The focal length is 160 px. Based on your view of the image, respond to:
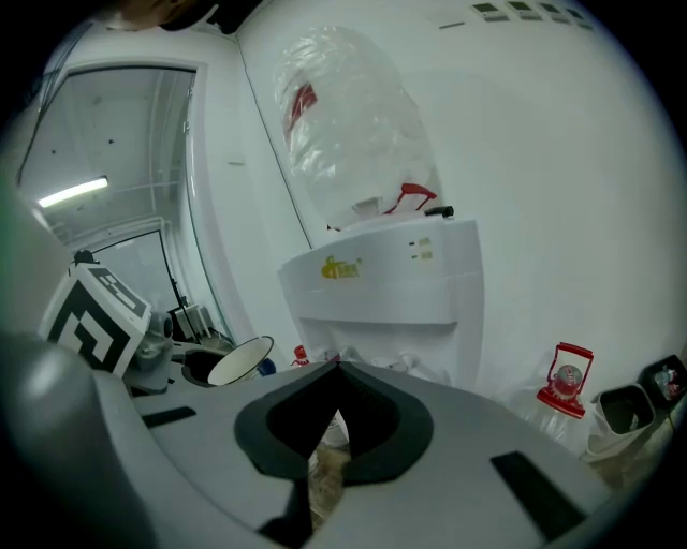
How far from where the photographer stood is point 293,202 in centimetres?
55.6

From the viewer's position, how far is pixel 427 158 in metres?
0.205

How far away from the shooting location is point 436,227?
0.125 metres

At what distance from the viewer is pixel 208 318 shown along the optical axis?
265.0 cm

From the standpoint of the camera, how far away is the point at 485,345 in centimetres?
35.3

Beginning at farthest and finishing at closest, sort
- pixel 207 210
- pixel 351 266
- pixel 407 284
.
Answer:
pixel 207 210
pixel 351 266
pixel 407 284

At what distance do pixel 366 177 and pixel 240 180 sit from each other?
0.752m

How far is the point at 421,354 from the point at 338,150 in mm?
307

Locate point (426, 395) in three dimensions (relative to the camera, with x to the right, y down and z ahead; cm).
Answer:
(4.0, 5.6, 6.1)

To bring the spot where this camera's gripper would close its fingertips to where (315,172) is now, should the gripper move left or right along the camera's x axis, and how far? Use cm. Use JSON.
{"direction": "left", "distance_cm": 3.7}

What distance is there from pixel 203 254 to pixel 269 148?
1.688ft

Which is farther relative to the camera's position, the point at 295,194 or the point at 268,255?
the point at 268,255

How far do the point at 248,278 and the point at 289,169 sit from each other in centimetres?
47.4

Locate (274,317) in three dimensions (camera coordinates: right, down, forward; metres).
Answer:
(-0.324, 0.193, 0.717)

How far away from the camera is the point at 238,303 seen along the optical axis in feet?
2.013

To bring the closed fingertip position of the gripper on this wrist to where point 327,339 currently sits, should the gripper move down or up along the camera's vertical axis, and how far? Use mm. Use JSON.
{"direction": "down", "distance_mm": 66}

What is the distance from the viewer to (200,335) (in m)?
2.581

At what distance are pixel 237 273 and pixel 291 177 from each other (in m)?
0.448

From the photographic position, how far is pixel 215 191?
549 mm

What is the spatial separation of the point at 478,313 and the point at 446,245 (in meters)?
0.074

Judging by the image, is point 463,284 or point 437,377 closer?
point 463,284

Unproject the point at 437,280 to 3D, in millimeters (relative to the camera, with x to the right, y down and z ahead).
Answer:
(87, 3, 137)

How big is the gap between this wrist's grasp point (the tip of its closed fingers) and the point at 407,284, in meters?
0.097

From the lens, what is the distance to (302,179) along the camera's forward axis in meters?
0.255

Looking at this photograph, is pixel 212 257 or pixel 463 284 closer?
pixel 463 284

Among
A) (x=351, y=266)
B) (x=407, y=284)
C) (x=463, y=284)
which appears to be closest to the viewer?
(x=463, y=284)

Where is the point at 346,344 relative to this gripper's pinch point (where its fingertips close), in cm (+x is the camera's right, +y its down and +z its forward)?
(1.3, 7.1, 17.6)
